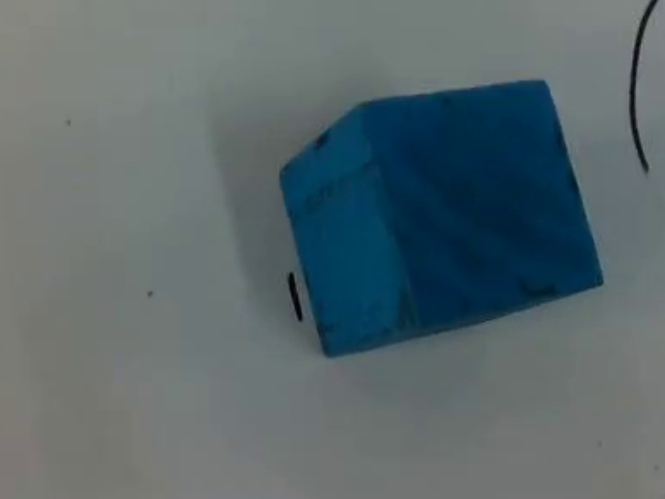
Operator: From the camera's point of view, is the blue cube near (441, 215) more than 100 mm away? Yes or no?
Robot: Yes.
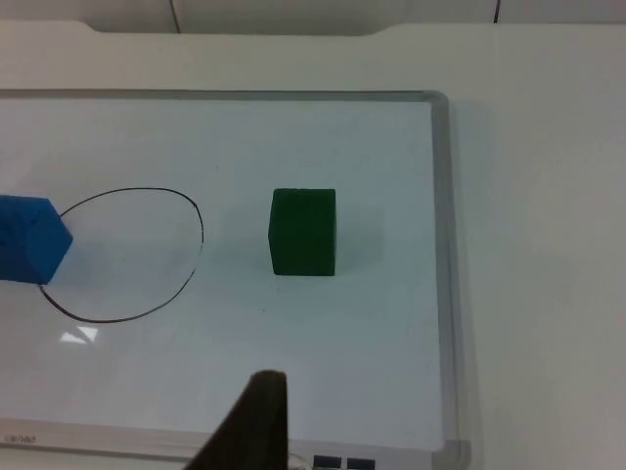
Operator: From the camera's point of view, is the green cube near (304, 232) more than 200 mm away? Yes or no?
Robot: Yes.
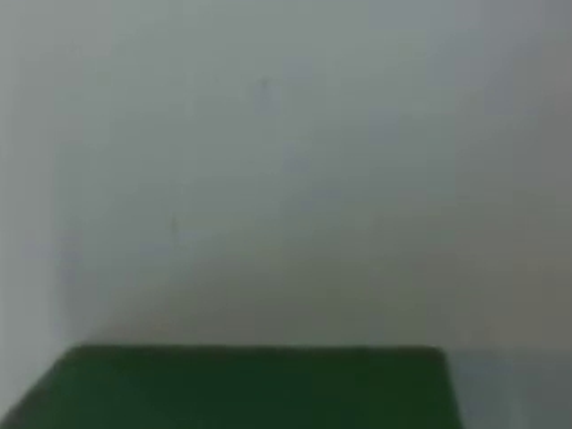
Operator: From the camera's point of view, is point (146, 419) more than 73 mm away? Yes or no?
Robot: Yes.
